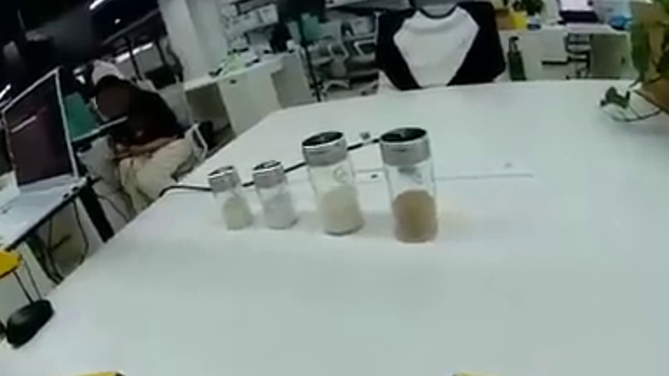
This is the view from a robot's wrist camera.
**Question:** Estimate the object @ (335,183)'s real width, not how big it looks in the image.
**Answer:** About 0.05 meters.

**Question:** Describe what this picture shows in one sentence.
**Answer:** Four glass shakers with silver lids stand in a row on a white table in an office, with someone in dark clothing seated in the background.

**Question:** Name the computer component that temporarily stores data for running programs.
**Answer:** RAM (random-access memory)

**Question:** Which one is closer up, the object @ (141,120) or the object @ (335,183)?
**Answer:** The object @ (335,183).

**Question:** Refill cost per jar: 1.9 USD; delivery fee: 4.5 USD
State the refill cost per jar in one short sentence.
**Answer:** The refill cost is 1.9 USD per jar.

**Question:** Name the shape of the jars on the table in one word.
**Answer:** Cylindrical

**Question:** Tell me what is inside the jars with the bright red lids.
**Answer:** The jars' lids are silver, not red, and they hold pale and brownish contents.

